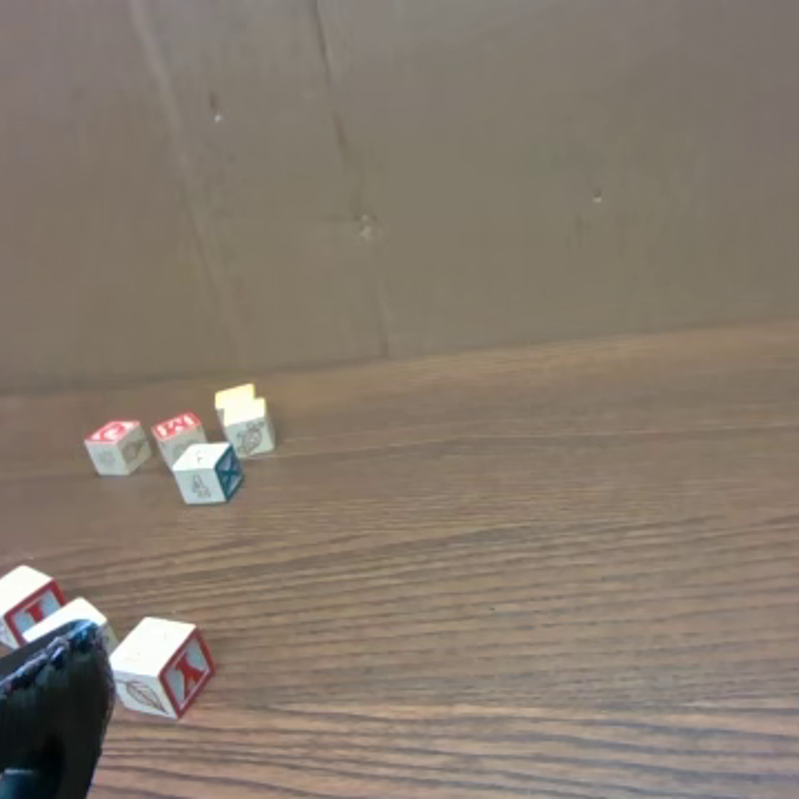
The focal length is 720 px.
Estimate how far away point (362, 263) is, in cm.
61.7
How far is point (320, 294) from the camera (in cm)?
63.6
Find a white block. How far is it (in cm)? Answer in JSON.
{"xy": [23, 598], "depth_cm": 37.3}
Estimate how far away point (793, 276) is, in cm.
57.4
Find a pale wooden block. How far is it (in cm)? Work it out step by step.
Location: (205, 469)
Edge pixels: (176, 476), (240, 470)
Size in pixels = √((240 − 176)² + (476 − 470)²) = 64 px
True size ≈ 4.1 cm
Distance = focal length × true size ÷ size in pixels = 720 × 4.1 ÷ 64 = 46.1 cm
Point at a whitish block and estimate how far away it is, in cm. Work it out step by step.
Location: (160, 662)
Edge pixels: (127, 707), (194, 629)
Size in pixels = √((194 − 127)² + (707 − 629)²) = 103 px
True size ≈ 4.8 cm
Distance = focal length × true size ÷ size in pixels = 720 × 4.8 ÷ 103 = 33.6 cm
